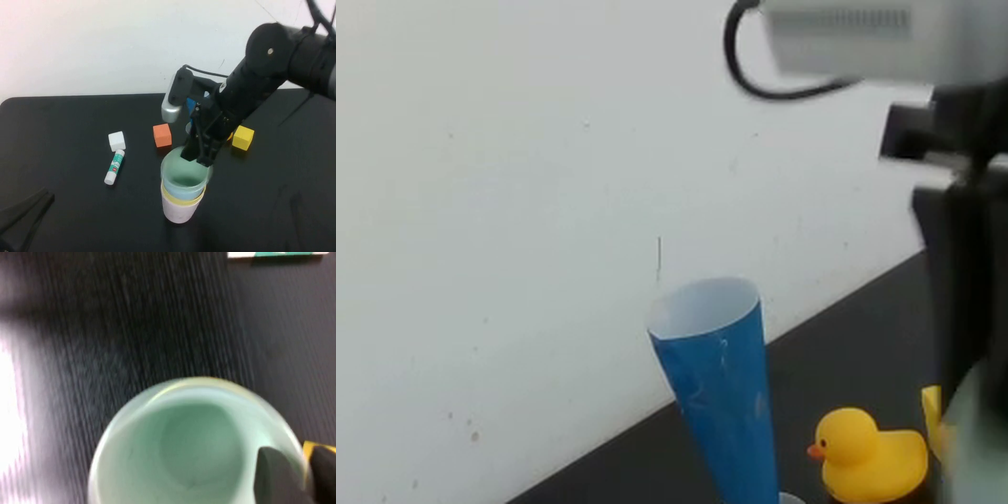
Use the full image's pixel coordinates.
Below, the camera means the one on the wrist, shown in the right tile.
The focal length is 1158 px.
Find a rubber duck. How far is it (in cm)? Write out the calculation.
Position in the image: (867, 457)
Opposite edges: (816, 443), (921, 484)
Apparent span = sqrt((921 - 816)^2 + (484 - 443)^2) = 113 px
Real span ≈ 5.4 cm
Depth = focal length * real span / apparent span = 1158 * 5.4 / 113 = 55.3 cm
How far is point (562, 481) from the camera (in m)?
0.696
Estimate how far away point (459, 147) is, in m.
0.629
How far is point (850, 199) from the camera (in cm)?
80.2
